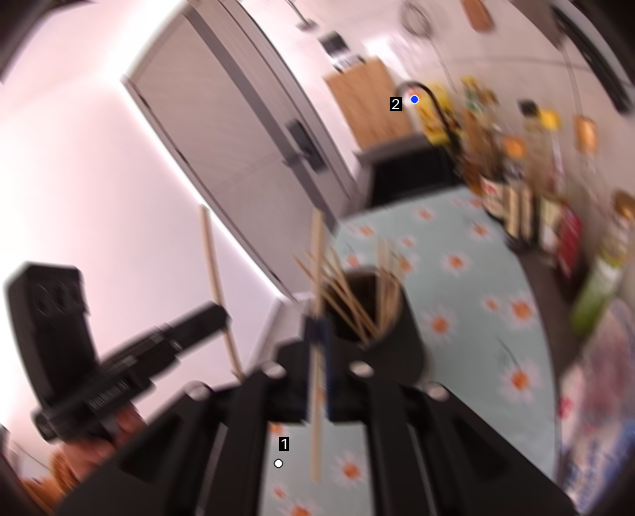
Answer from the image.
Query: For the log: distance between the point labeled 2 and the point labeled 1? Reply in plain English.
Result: The direct distance between the point labeled 2 and the point labeled 1 works out to 1144 millimeters.
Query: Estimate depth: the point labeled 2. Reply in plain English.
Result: The camera sees the point labeled 2 at a depth of 742 millimeters.
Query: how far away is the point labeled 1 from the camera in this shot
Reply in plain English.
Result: The picture puts the point labeled 1 at a depth of 275 millimeters.
